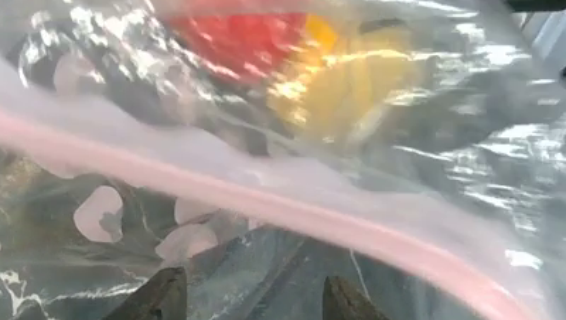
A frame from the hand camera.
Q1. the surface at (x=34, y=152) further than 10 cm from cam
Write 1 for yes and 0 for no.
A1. 1

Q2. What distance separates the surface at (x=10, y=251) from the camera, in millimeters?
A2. 235 mm from the camera.

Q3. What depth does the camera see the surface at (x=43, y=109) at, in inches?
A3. Around 9 in.

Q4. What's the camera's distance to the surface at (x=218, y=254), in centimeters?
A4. I'd estimate 31 cm.

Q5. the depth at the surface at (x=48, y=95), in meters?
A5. Approximately 0.24 m.

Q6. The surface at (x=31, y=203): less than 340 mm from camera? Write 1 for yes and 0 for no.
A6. 1

